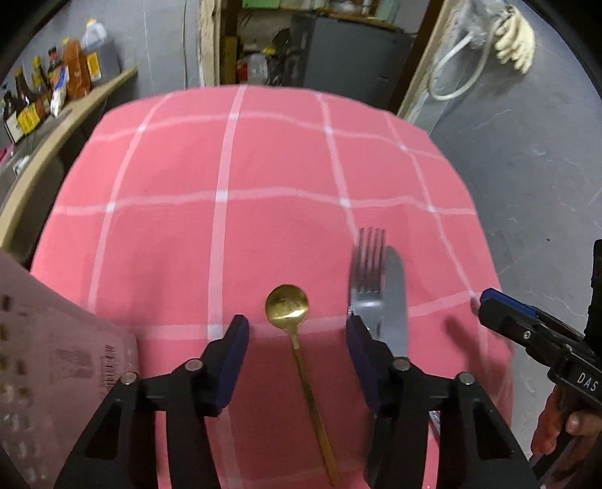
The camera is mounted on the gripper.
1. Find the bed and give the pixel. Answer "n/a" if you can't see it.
n/a
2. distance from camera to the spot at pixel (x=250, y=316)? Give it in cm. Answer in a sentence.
The picture puts the spot at pixel (x=250, y=316) at a depth of 13.9cm.
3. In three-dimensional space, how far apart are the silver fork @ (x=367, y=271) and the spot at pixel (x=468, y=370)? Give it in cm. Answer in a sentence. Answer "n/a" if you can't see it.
From the silver fork @ (x=367, y=271) to the spot at pixel (x=468, y=370) it is 12.7cm.
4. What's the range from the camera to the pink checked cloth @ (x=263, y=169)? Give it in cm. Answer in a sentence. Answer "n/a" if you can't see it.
Relative to the camera, the pink checked cloth @ (x=263, y=169) sits at a depth of 18.5cm.
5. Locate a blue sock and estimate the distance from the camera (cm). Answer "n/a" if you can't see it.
n/a
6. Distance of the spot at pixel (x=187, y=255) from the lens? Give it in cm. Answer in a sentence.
From the viewpoint of this photo, the spot at pixel (x=187, y=255) is 14.9cm away.
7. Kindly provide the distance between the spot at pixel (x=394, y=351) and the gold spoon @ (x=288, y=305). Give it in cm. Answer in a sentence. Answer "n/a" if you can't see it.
Going straight from the spot at pixel (x=394, y=351) to the gold spoon @ (x=288, y=305) covers 7.8cm.
